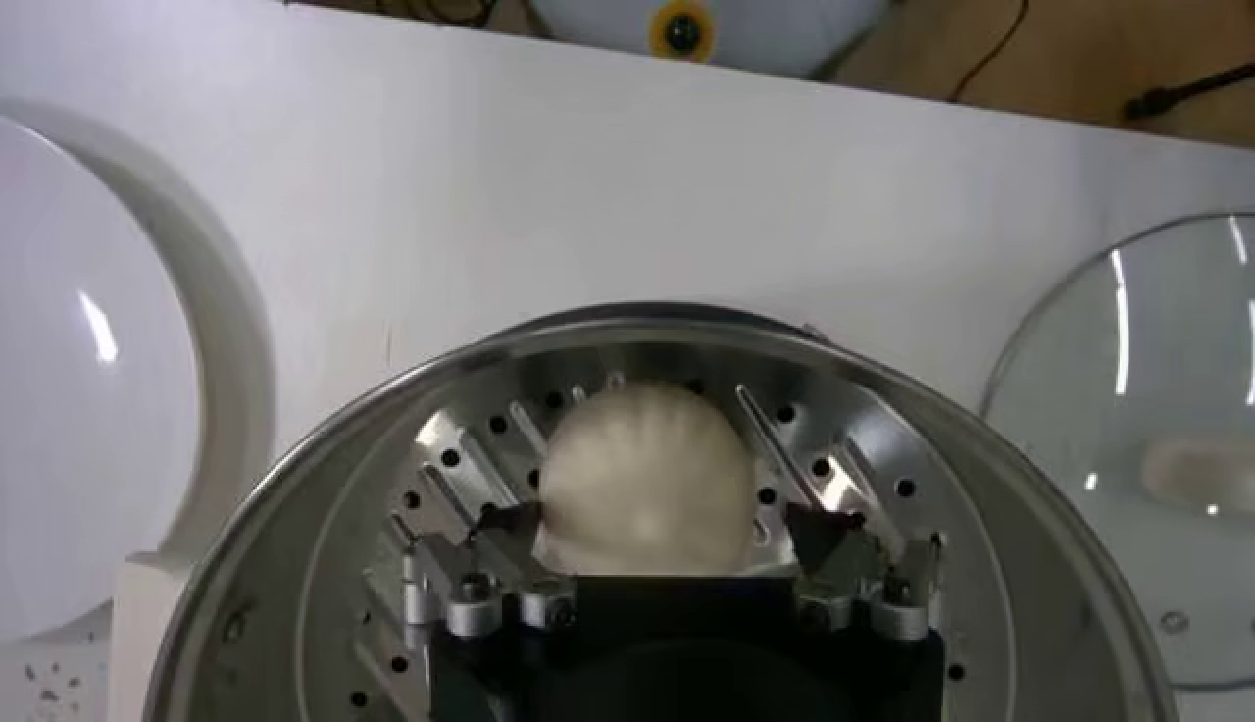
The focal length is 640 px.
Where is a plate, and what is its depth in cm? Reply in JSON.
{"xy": [79, 393], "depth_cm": 38.8}
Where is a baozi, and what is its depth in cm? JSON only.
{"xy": [648, 471], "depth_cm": 19.9}
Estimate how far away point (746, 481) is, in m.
0.216
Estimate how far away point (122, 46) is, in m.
0.367
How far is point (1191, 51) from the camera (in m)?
1.029
